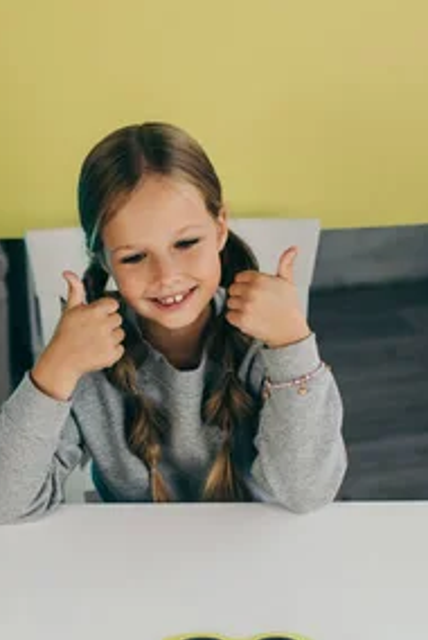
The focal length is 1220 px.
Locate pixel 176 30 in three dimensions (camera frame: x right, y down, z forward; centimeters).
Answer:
(-4, -32, 138)

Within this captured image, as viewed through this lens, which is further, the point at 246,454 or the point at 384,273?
the point at 384,273

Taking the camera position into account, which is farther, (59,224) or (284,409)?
(59,224)

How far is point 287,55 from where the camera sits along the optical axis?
1398 mm

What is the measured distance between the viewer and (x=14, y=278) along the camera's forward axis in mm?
2573

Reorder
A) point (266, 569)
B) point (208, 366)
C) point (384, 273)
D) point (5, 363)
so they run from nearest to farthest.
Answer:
point (266, 569), point (208, 366), point (5, 363), point (384, 273)

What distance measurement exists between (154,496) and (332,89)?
0.51 metres

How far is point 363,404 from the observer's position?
286 cm

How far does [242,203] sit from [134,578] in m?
0.51

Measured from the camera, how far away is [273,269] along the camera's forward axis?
156 cm

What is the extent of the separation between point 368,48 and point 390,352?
183 cm

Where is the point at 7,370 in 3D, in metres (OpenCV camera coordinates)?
(-0.42, 0.10, 2.46)

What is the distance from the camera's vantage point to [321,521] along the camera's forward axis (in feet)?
3.98

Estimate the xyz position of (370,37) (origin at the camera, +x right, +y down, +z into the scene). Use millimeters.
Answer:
(175, -317, 1391)

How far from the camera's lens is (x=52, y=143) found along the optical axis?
55.9 inches

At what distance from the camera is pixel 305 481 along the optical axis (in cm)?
122

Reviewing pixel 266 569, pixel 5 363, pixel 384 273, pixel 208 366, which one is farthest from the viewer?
pixel 384 273

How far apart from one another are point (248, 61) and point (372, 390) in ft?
5.37

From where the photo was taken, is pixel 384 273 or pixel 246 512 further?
pixel 384 273

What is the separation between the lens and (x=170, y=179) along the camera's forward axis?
1214mm

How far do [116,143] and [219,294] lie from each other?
0.26m

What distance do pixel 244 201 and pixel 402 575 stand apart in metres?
0.51

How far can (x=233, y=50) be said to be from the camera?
1389 mm
